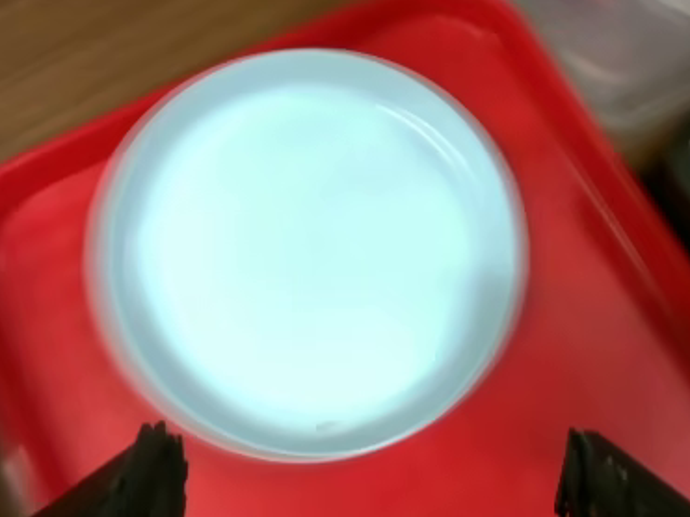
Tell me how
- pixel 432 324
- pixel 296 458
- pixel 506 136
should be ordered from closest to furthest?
pixel 296 458, pixel 432 324, pixel 506 136

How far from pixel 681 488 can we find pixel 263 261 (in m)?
0.214

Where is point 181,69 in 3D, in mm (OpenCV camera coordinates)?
(-82, -95, 307)

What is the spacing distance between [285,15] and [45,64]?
4.82 inches

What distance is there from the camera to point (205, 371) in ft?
0.848

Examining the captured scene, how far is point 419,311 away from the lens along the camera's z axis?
0.900ft

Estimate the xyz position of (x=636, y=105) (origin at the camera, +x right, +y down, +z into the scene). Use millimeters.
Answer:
(149, -78, 297)

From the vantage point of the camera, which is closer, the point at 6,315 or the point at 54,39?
the point at 6,315

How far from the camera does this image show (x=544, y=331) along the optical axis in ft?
0.910

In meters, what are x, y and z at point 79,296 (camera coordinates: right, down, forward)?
(-0.119, 0.017, 0.278)

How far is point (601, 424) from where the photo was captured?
0.879 feet

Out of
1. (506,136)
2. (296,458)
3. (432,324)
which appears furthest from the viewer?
(506,136)

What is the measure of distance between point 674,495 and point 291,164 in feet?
0.788

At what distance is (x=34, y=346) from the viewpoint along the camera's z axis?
273 millimetres

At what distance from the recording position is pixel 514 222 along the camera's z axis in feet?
0.880

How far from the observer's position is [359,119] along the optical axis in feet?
0.957

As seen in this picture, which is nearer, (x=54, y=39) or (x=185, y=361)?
(x=185, y=361)

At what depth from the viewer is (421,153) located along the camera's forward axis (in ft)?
0.947

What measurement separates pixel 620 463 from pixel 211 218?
0.230m

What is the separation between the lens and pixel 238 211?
0.926ft

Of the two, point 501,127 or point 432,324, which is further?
point 501,127

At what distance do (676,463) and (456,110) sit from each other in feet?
0.624

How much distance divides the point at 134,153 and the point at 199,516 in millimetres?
158
